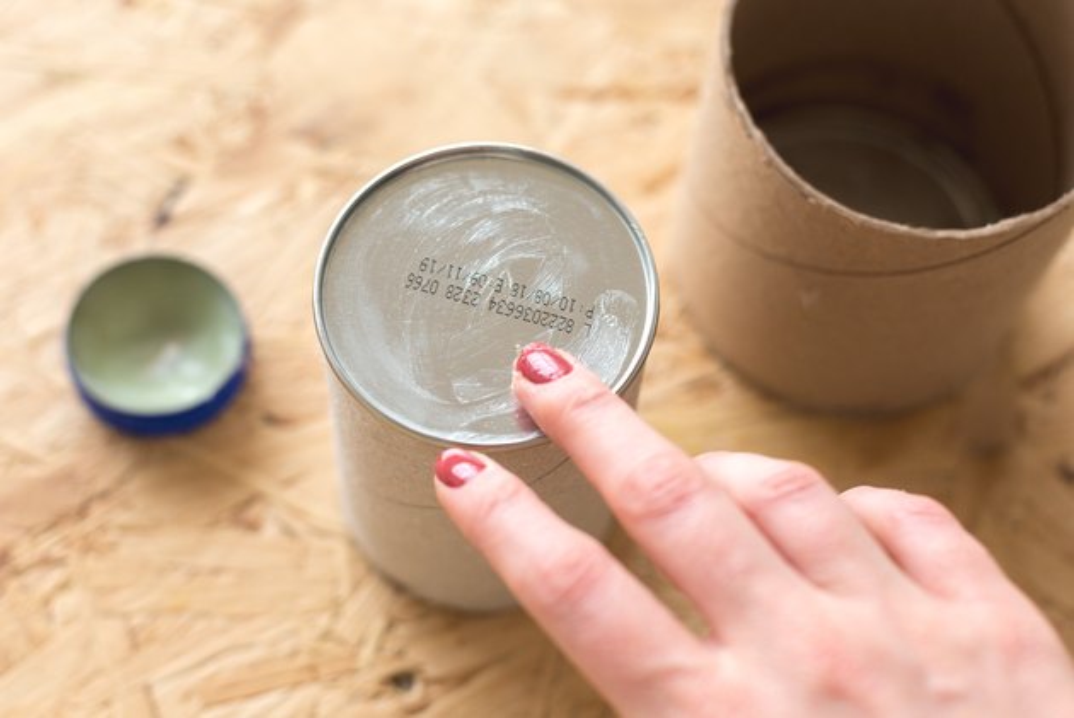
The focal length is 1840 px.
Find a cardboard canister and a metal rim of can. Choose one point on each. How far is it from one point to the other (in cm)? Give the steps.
Cardboard canister: at (464, 338), depth ≈ 40.3 cm
Metal rim of can: at (485, 152), depth ≈ 41.7 cm
Offset across the image ≈ 4.2 cm
Depth offset = 41.7 − 40.3 = 1.4 cm
Total distance = √(offset across the image² + depth offset²) = √(4.2² + 1.4²) = 4.4 cm
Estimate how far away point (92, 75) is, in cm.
53.2
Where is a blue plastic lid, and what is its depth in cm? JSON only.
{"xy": [157, 347], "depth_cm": 49.8}
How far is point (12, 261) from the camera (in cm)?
50.5
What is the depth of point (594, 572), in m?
0.357
